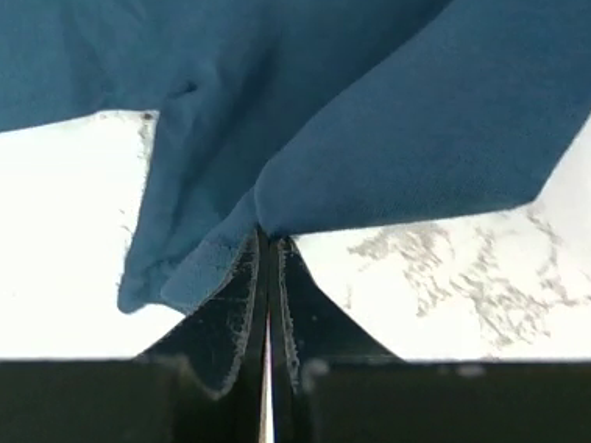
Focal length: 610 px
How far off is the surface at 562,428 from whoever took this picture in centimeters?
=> about 3 cm
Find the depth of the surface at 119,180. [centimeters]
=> about 21 cm
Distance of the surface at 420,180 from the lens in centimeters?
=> about 18 cm
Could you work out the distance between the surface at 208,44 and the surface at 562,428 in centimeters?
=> about 19 cm
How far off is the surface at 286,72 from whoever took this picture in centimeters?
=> about 20 cm
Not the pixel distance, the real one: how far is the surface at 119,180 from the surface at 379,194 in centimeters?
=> about 9 cm
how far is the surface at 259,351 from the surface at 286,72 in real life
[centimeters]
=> about 14 cm
